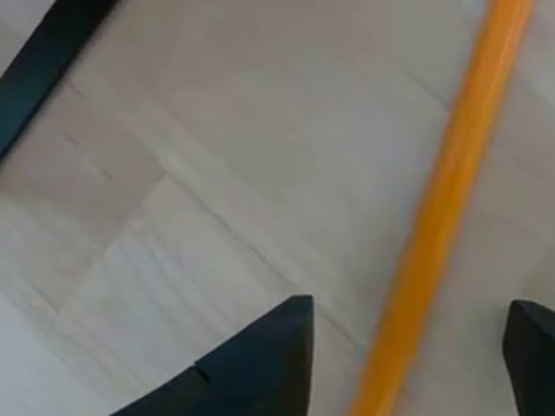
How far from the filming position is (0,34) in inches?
5.41

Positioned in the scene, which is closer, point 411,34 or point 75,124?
point 411,34

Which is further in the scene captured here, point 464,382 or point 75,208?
point 75,208

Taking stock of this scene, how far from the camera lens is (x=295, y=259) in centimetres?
11.5

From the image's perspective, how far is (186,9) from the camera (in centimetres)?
12.4

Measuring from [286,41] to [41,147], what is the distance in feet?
0.192

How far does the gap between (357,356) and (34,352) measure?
0.235ft

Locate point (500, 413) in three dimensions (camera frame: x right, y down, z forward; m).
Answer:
(0.041, 0.038, 0.102)

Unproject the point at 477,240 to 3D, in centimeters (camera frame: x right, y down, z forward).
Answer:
(3.7, 0.6, 10.4)

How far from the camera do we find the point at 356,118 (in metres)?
0.112

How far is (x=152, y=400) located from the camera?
6.9 cm

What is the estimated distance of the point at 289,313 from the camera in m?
0.097

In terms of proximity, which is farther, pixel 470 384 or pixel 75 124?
pixel 75 124

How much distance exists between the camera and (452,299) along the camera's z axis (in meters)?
0.105

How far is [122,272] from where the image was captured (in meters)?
0.127

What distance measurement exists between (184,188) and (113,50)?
34mm

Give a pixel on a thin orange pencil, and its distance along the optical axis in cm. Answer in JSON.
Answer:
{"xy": [455, 184], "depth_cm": 10.3}
